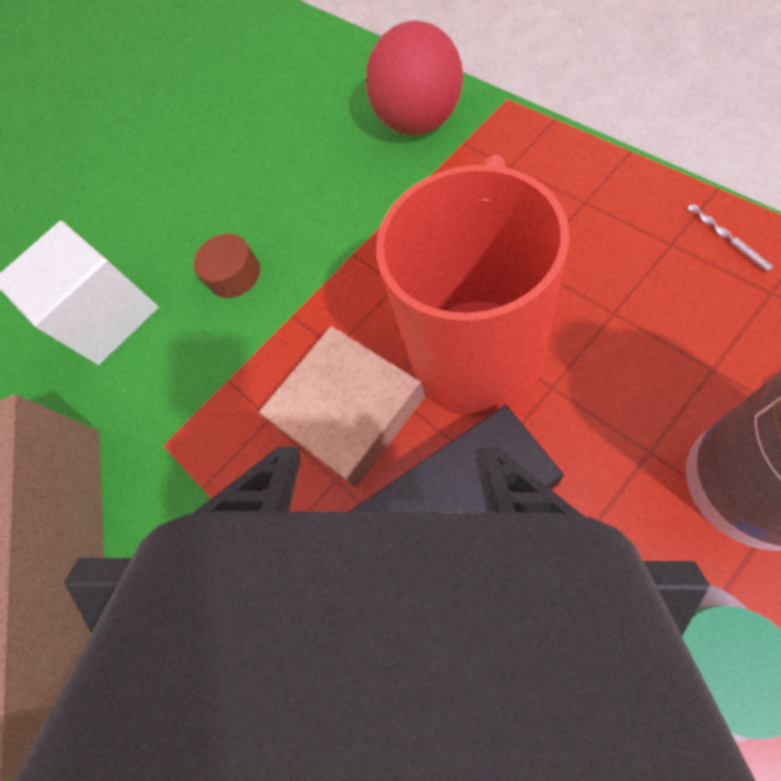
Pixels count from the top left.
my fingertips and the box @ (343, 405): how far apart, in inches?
The gap between the jaw tips and the box @ (343, 405) is about 5.5 inches.
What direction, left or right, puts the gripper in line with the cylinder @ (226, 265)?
From the hand's current position, the cylinder @ (226, 265) is to the left.
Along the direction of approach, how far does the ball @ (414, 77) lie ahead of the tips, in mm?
The along-axis distance from the fingertips to the ball @ (414, 77) works out to 269 millimeters.
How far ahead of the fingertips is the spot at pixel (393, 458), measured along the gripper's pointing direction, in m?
The approach-axis offset between the TCP and the spot at pixel (393, 458) is 0.111 meters.
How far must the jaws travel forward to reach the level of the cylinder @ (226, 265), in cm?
Counting only the direction the gripper points, the cylinder @ (226, 265) is ahead of the jaw tips by 21.7 centimeters.
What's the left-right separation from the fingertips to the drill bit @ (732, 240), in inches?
The side-to-side move that centers the gripper on the drill bit @ (732, 240) is 7.7 inches right.
